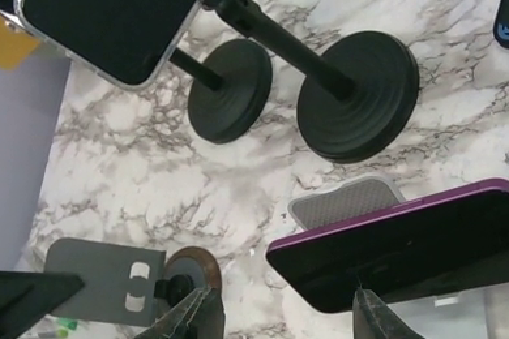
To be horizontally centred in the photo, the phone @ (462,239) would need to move left.
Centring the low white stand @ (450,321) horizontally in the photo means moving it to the left.
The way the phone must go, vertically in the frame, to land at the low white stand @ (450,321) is down.
